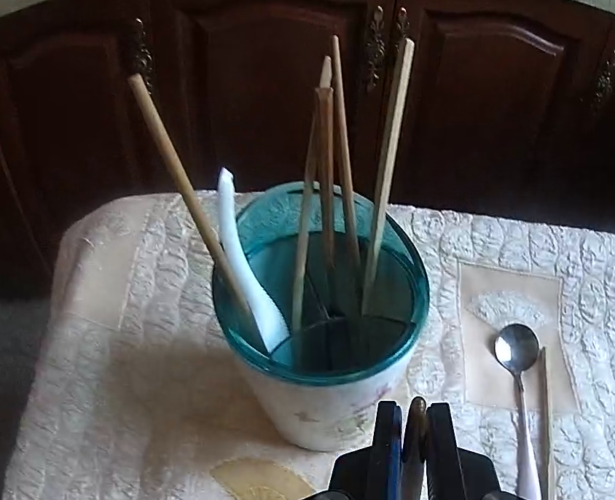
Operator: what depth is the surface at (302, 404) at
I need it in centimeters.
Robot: 23.0cm
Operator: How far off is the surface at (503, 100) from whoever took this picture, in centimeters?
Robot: 75.3cm
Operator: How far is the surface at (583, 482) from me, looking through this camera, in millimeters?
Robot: 252mm
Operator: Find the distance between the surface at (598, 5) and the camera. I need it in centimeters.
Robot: 58.5cm
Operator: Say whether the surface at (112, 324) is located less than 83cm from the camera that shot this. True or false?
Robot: True
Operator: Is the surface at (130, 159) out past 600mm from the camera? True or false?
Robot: True
